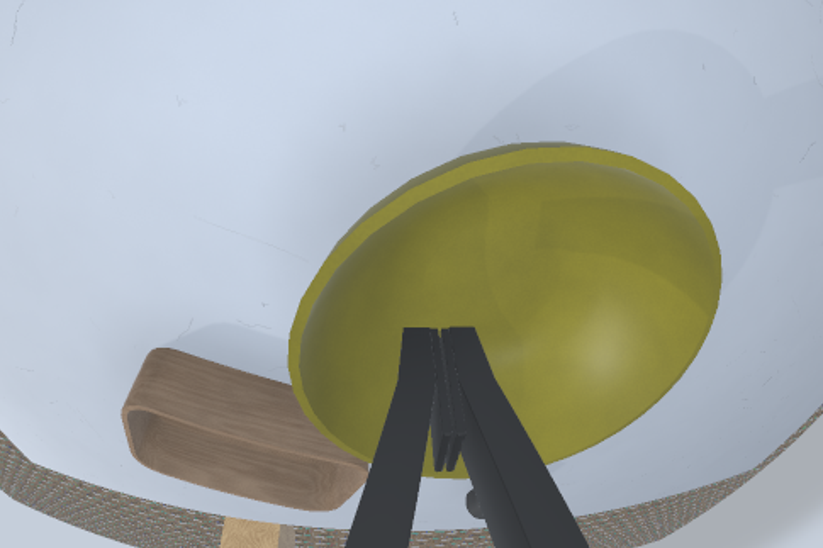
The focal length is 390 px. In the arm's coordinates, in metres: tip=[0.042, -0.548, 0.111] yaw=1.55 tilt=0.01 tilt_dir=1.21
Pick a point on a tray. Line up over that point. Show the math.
Tray: pixel (236, 416)
Going straight down, the gripper lands at: (424, 273)
Offset right in the picture ~ -0.078 m
Offset up in the picture ~ -0.058 m
Picture right, in the arm's axes = (cos(yaw), sin(yaw)) = (cos(1.55), sin(1.55)) = (0.021, 1.000)
Picture up, in the arm's axes = (-sin(yaw), cos(yaw)) = (-1.000, 0.021)
Move = offset right * picture right + offset up * picture up = -0.078 * (0.021, 1.000) + (-0.058) * (-1.000, 0.021) = (0.056, -0.079) m
New position = tip + move = (0.042, -0.548) + (0.056, -0.079) = (0.098, -0.627) m
Distance to move = sqrt(0.056**2 + (-0.079)**2) = 0.097 m
Lined up before moving (within 0.02 m)? 0.097 >= 0.02, so no
